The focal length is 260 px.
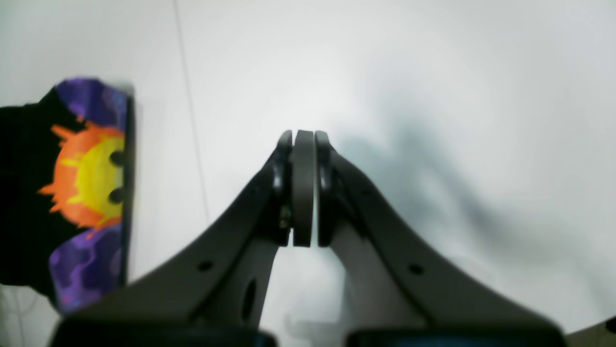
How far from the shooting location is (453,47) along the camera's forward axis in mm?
173

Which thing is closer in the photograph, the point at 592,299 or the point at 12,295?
the point at 592,299

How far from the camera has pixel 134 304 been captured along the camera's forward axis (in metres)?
0.047

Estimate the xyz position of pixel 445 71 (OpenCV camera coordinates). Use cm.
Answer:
(9.1, -6.7, 17.4)

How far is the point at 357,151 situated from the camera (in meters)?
0.185

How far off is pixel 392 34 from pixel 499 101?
0.083 meters

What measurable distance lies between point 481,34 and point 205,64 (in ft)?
0.666

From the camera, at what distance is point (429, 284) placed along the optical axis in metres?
0.054

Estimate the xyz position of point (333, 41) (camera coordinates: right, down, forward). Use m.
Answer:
(0.018, -0.097, 0.193)

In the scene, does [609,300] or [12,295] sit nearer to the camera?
[609,300]

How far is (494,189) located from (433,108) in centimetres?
6.4

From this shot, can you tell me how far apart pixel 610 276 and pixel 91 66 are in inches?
16.69

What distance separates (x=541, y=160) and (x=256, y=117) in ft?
0.625

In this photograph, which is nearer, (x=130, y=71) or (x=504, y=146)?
(x=504, y=146)

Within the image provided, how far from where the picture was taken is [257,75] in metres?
0.206

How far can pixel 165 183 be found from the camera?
8.71 inches

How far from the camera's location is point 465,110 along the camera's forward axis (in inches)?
6.68

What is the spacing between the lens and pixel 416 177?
175 mm

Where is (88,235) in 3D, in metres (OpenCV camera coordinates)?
(-0.176, 0.050, 0.209)

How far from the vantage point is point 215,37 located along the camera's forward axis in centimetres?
21.7

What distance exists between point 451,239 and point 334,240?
111mm
